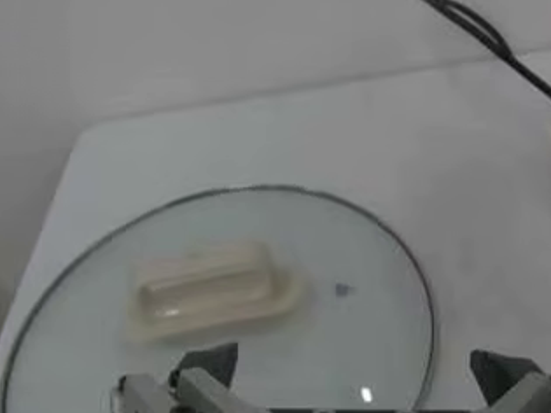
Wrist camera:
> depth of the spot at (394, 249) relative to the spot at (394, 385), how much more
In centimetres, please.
7.9 centimeters
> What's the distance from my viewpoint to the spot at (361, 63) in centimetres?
58.5 centimeters
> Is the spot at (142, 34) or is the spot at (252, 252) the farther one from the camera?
the spot at (142, 34)
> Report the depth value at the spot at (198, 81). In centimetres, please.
58.8 centimeters
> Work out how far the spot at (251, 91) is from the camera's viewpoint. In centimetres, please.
59.8 centimeters
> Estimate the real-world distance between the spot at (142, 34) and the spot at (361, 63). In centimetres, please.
21.5 centimeters
